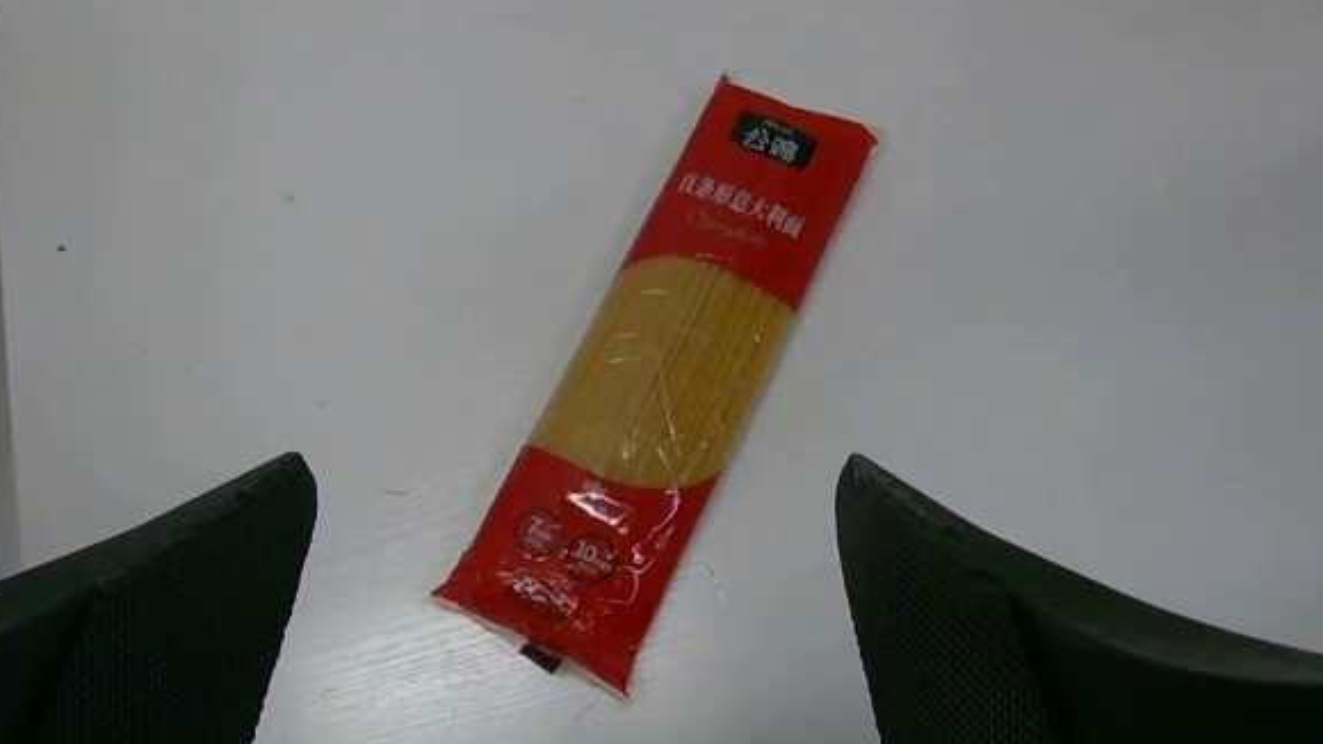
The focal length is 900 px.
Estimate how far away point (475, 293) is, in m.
0.435
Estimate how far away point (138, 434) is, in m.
0.417
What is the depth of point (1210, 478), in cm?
39.1
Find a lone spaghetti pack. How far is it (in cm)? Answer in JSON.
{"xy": [660, 373], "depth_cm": 38.9}
